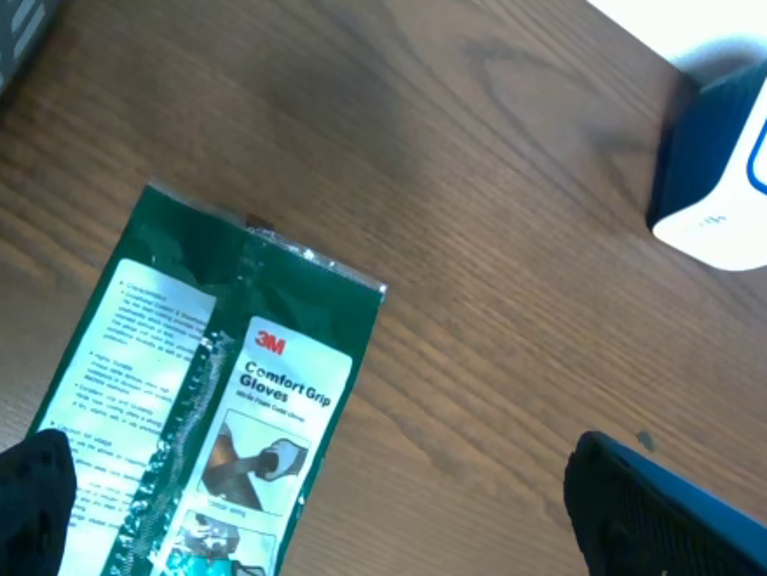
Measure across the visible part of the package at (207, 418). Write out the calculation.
True span ≈ 13.5 cm
Edge pixels: (61, 359), (320, 464)
Apparent span = √((320 − 61)² + (464 − 359)²) = 279 px
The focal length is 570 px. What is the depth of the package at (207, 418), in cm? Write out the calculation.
Distance = focal length × true span ÷ apparent span = 570 × 13.5 ÷ 279 = 27.6 cm
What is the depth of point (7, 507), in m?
0.079
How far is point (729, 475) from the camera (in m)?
0.382
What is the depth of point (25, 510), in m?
0.084
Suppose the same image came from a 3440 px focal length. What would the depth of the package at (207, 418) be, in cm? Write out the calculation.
Distance = focal length × true span ÷ apparent span = 3440 × 13.5 ÷ 279 = 166.5 cm
